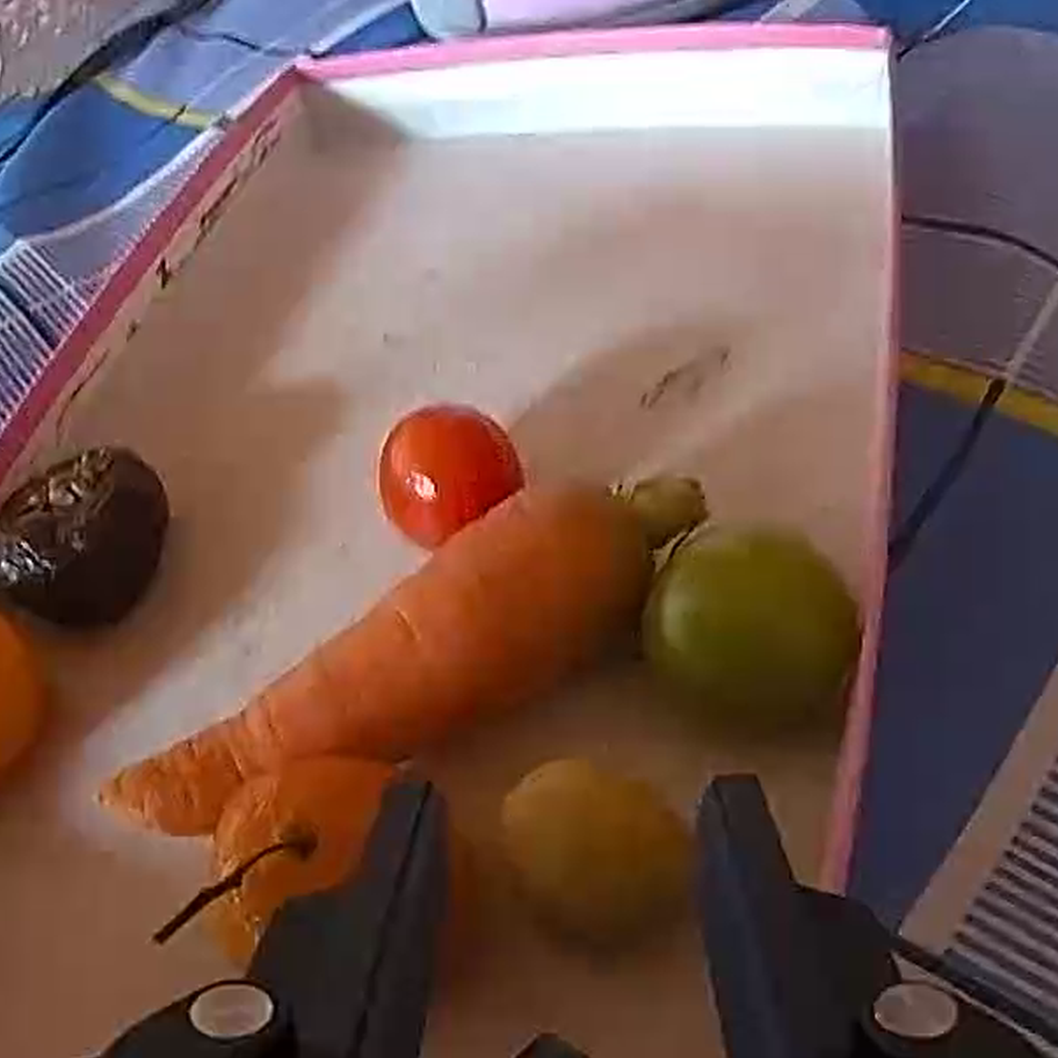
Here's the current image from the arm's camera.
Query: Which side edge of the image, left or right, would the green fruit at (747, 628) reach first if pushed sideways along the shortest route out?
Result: right
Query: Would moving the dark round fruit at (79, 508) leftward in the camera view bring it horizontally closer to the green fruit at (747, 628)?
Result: no
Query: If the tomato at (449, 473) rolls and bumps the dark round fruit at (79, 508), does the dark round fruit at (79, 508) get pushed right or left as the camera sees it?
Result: left
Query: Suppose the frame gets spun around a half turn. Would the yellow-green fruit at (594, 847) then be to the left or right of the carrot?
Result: left
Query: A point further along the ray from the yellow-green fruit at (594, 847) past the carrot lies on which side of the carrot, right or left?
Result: left
